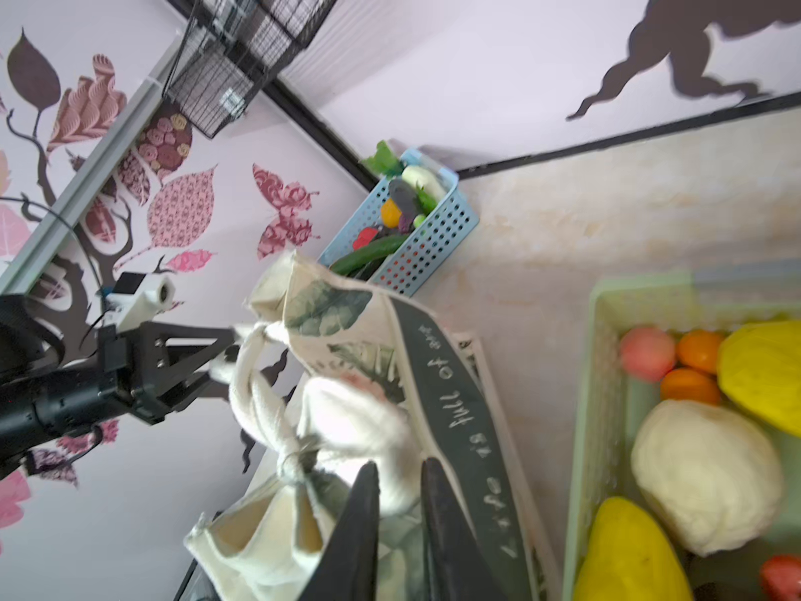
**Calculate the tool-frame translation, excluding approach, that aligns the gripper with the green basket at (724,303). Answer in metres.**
0.228 to the right; 0.028 down

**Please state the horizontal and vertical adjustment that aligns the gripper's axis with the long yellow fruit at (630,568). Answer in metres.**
0.125 to the right; 0.120 down

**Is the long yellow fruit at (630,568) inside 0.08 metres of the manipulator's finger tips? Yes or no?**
no

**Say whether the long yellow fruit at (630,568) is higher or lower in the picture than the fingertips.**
lower

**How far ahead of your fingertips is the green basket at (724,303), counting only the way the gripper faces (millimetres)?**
138

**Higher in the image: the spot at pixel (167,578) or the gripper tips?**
the gripper tips

